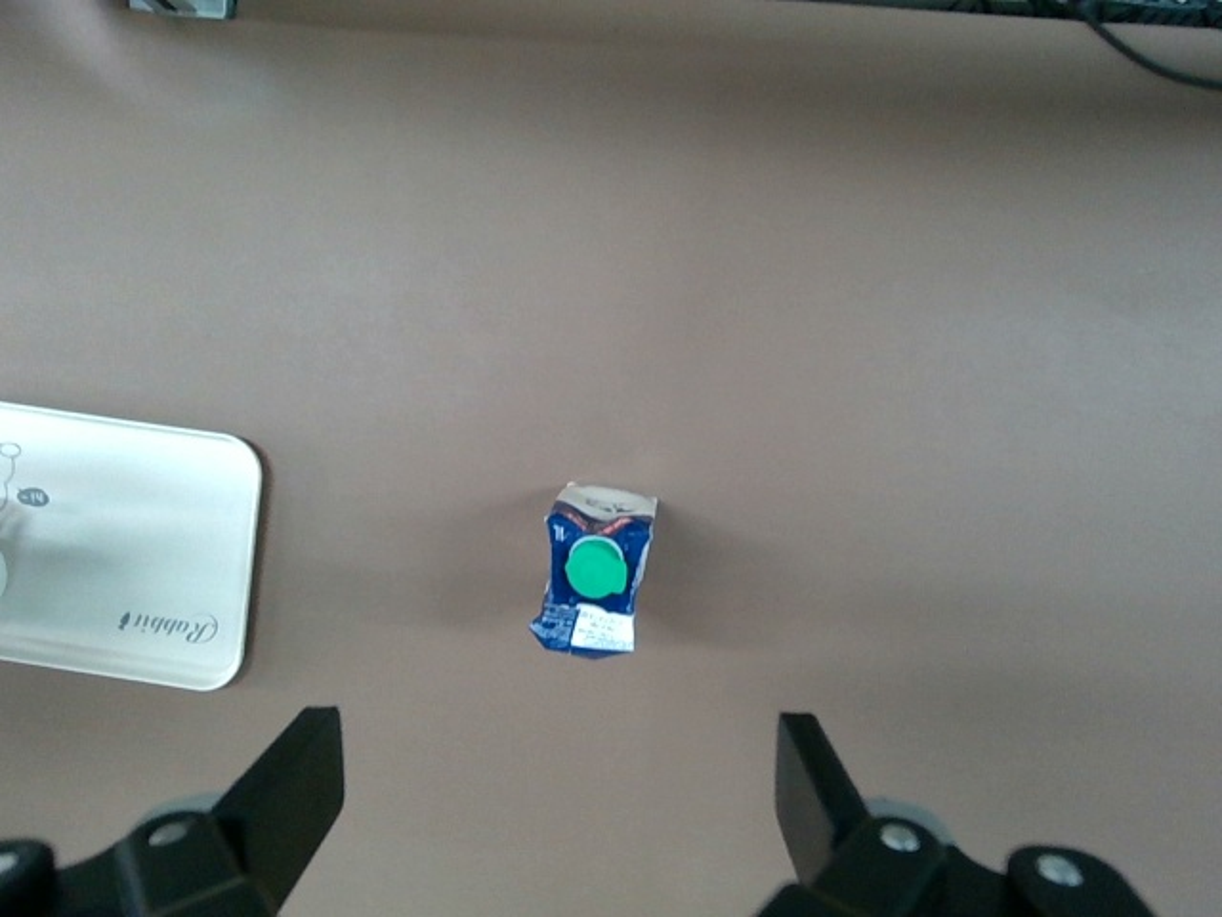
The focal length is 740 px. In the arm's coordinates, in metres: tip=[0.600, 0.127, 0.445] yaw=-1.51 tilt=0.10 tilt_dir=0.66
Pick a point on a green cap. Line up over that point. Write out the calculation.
Green cap: at (596, 568)
Spot straight below the gripper: (619, 553)
Gap right in the picture ≈ -0.014 m
Gap up in the picture ≈ -0.008 m
Picture right, in the arm's axes = (cos(yaw), sin(yaw)) = (cos(-1.51), sin(-1.51)) = (0.061, -0.998)
Picture up, in the arm's axes = (-sin(yaw), cos(yaw)) = (0.998, 0.061)
Move = gap right × picture right + gap up × picture up = -0.014 × (0.061, -0.998) + (-0.008) × (0.998, 0.061) = (-0.009, 0.013) m
Target = tip + move = (0.600, 0.127) + (-0.009, 0.013) = (0.591, 0.140) m
Length of the move = √((-0.009)² + 0.013²) = 0.016 m
Lined up already (within 0.02 m)? 0.016 < 0.02, so yes
